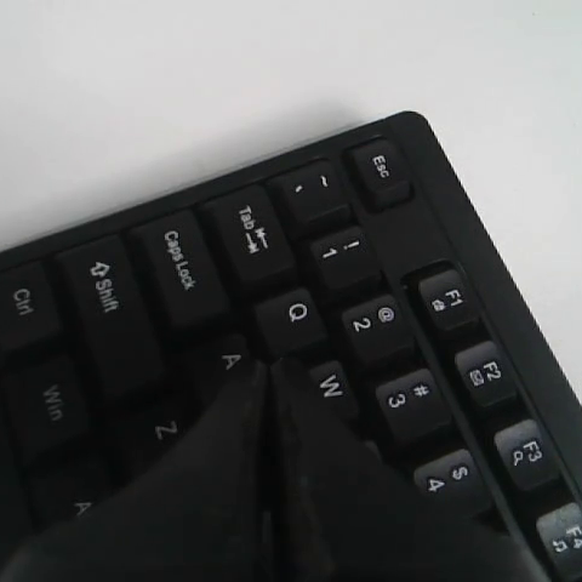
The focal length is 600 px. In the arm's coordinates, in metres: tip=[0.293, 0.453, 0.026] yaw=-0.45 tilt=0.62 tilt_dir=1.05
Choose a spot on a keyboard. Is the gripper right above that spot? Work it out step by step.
Keyboard: pixel (79, 346)
Going straight down, the gripper lands at: (256, 433)
Offset right in the picture ≈ -0.043 m
Offset up in the picture ≈ 0.019 m
Picture right, in the arm's axes = (cos(yaw), sin(yaw)) = (cos(-0.45), sin(-0.45)) = (0.900, -0.435)
Picture up, in the arm's axes = (-sin(yaw), cos(yaw)) = (0.435, 0.900)
Move = offset right × picture right + offset up × picture up = -0.043 × (0.900, -0.435) + 0.019 × (0.435, 0.900) = (-0.030, 0.036) m
New position = tip + move = (0.293, 0.453) + (-0.030, 0.036) = (0.263, 0.489) m
Length of the move = √((-0.030)² + 0.036²) = 0.047 m
Lined up (within 0.02 m)? 0.047 ≥ 0.02, so no
